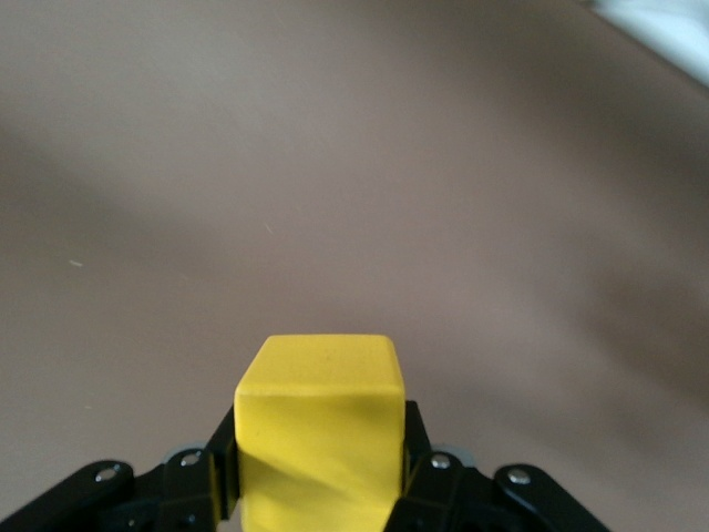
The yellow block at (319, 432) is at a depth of 12.6 centimeters.
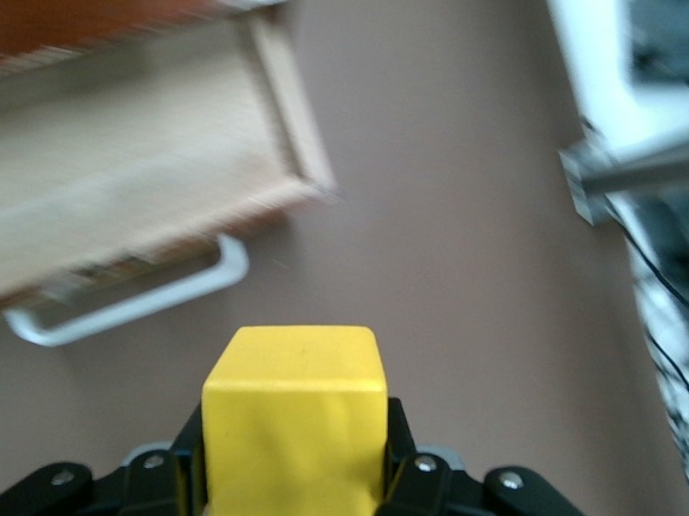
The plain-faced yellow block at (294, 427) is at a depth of 12.6 centimeters.
